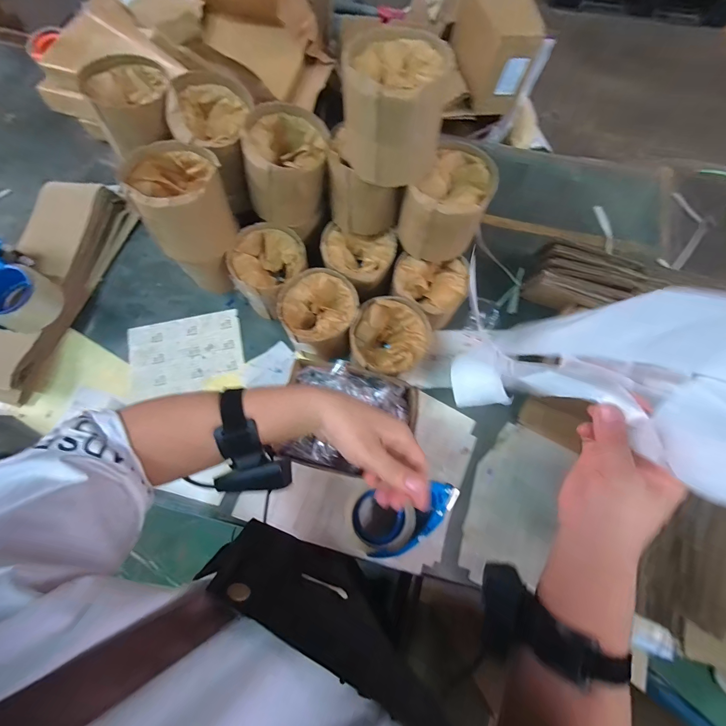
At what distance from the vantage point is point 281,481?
1.078 feet

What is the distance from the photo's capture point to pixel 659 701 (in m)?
0.842

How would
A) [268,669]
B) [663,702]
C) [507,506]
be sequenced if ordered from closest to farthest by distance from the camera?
[268,669] → [507,506] → [663,702]

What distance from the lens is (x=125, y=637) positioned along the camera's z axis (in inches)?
6.77

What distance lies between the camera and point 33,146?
689mm

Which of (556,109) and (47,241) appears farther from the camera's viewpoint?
(556,109)

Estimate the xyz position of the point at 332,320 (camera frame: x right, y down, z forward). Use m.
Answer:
(-0.046, -0.066, 0.520)

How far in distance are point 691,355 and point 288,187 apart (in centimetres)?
48.6

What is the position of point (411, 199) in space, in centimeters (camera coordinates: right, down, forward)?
(6.6, -22.1, 45.8)

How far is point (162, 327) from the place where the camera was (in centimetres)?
60.6

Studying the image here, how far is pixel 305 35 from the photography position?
2.013ft

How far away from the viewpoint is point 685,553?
1.421ft

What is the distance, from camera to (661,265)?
2.127ft

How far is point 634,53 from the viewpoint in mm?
1649

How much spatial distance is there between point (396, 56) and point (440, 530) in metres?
0.637

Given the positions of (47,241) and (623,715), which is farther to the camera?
(47,241)

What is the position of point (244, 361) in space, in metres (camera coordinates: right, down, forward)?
(-0.209, -0.003, 0.594)

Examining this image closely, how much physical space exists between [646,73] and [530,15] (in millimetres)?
1689

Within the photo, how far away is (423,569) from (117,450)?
446 mm

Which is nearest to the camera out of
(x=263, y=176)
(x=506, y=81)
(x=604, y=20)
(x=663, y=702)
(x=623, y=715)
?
(x=623, y=715)

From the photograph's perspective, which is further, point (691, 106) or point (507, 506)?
point (691, 106)

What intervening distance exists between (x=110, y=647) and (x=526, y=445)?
21.82 inches

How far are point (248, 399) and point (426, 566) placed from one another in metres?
0.398
